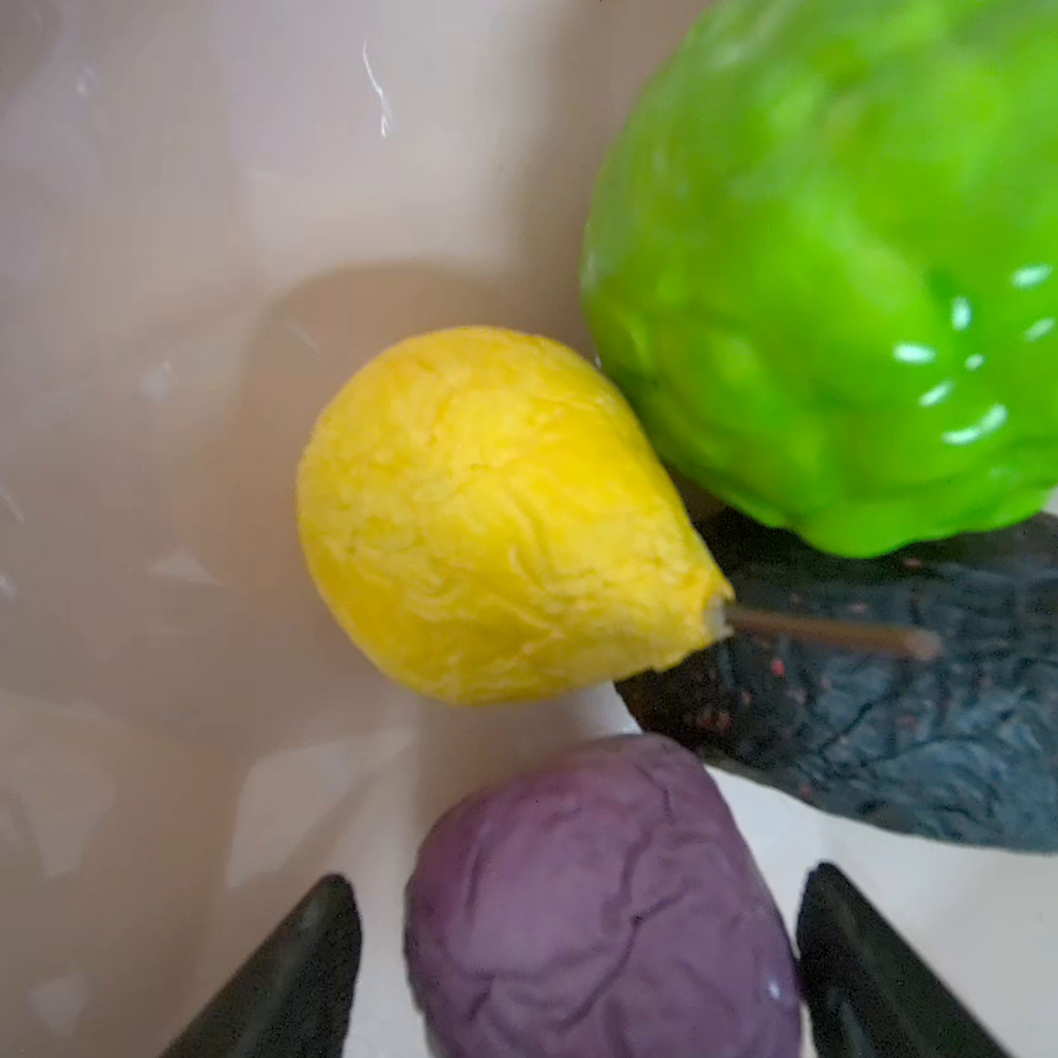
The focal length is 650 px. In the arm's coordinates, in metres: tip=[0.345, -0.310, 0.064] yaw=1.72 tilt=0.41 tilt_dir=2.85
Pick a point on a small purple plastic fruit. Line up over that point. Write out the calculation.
Small purple plastic fruit: pixel (602, 941)
Spot straight below the gripper: (572, 912)
Error right in the image: about 0.000 m
Error up in the image: about 0.009 m (as if seen from straight overhead; perspective puts the point's pixel below the landing spot)
Image right, in the arm's axes = (cos(yaw), sin(yaw)) = (cos(1.72), sin(1.72)) = (-0.149, 0.989)
Image up, in the arm's axes = (-sin(yaw), cos(yaw)) = (-0.989, -0.149)
Move = error right * image right + error up * image up = 0.000 * (-0.149, 0.989) + 0.009 * (-0.989, -0.149) = (-0.009, -0.001) m
Goal = tip + move = (0.345, -0.310) + (-0.009, -0.001) = (0.336, -0.311) m
Length of the move = sqrt((-0.009)^2 + (-0.001)^2) = 0.009 m
Already lined up (within 0.02 m)? 0.009 < 0.02, so yes
